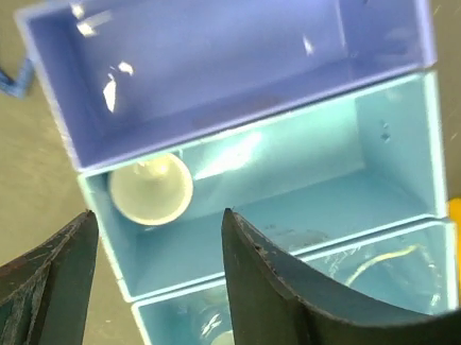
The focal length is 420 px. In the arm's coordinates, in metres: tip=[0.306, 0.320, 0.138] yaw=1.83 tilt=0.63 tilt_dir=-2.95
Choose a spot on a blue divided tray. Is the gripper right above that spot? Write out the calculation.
Blue divided tray: pixel (289, 15)
Spot straight below the gripper: (153, 157)
Error right in the image ≈ 0.081 m
Error up in the image ≈ 0.084 m
Image right, in the arm's axes = (cos(yaw), sin(yaw)) = (cos(1.83), sin(1.83)) = (-0.256, 0.967)
Image up, in the arm's axes = (-sin(yaw), cos(yaw)) = (-0.967, -0.256)
Move = error right × image right + error up × image up = 0.081 × (-0.256, 0.967) + 0.084 × (-0.967, -0.256) = (-0.102, 0.057) m
Target = tip + move = (0.306, 0.320) + (-0.102, 0.057) = (0.204, 0.377) m
Distance to move = √((-0.102)² + 0.057²) = 0.117 m
Lined up (within 0.02 m)? 0.117 ≥ 0.02, so no
